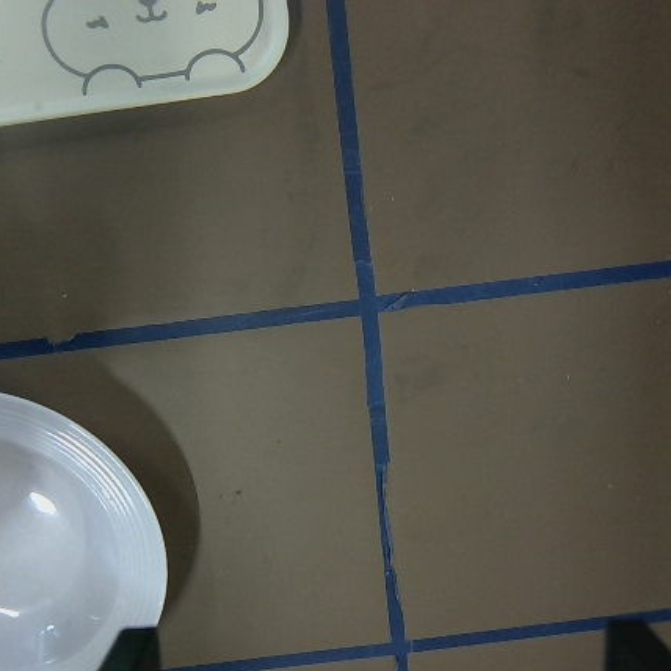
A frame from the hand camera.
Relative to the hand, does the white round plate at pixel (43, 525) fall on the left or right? Left
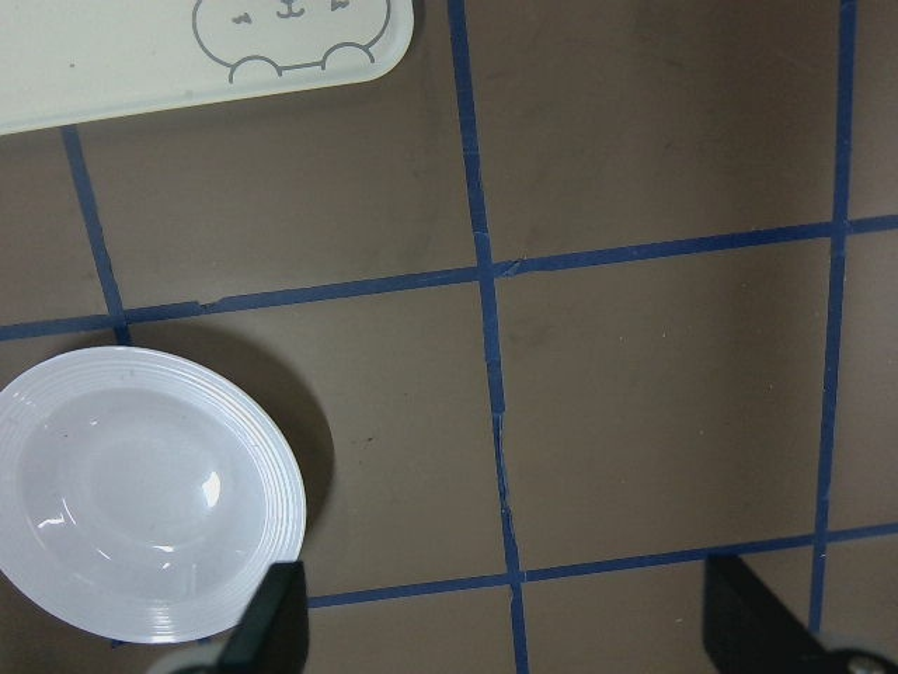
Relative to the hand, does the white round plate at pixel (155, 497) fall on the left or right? Left
